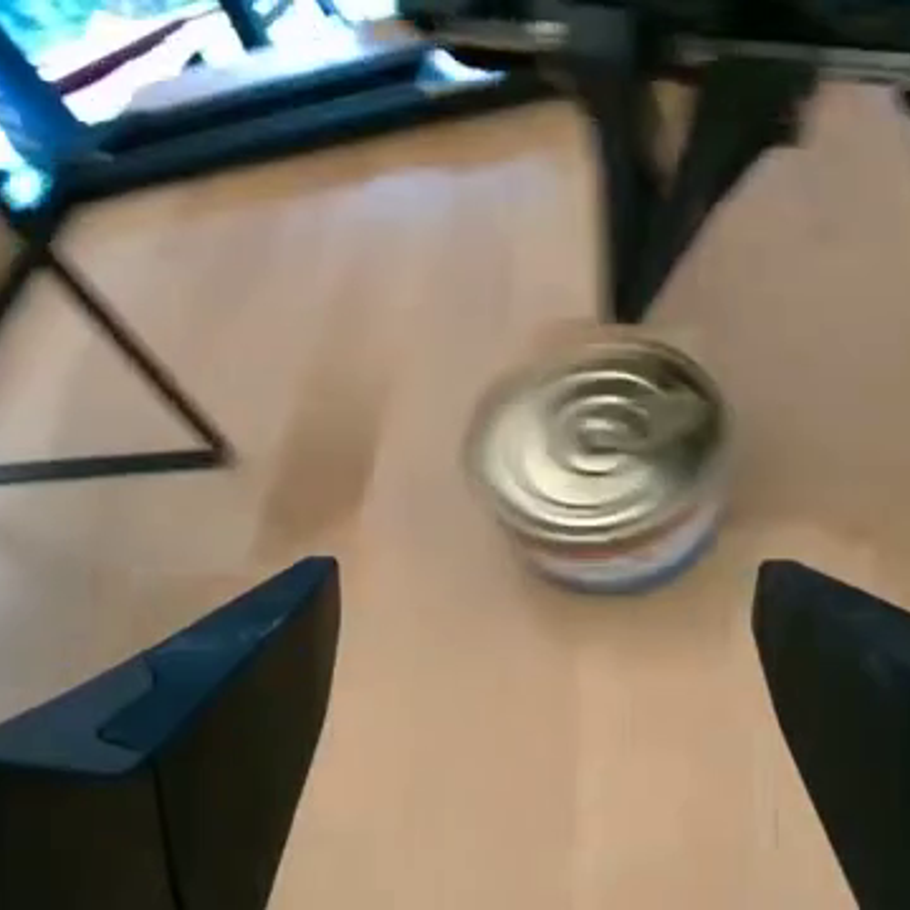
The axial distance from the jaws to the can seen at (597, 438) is 16.0 cm.
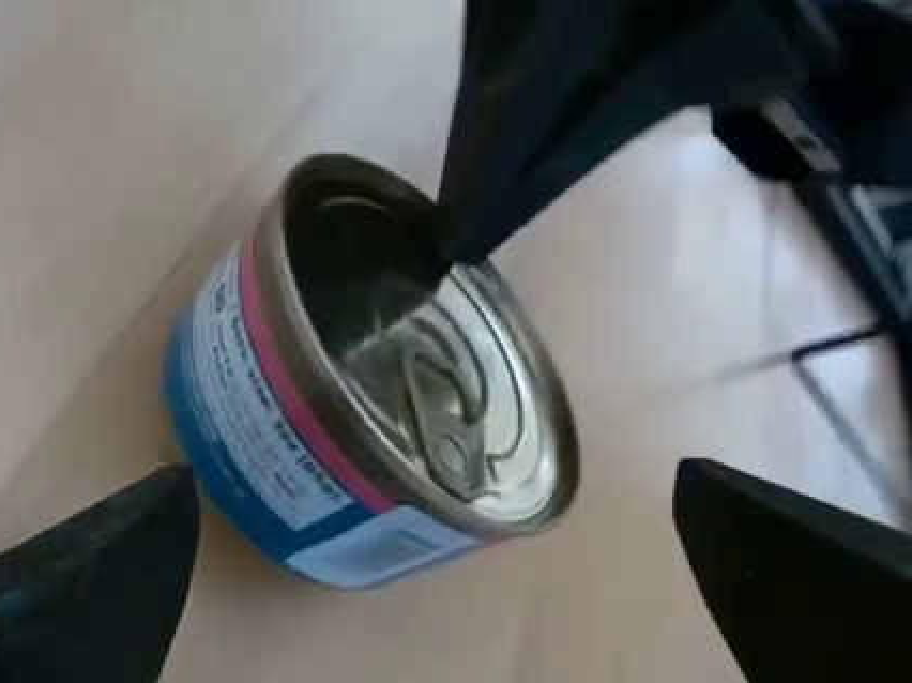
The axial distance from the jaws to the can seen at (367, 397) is 2.5 cm.
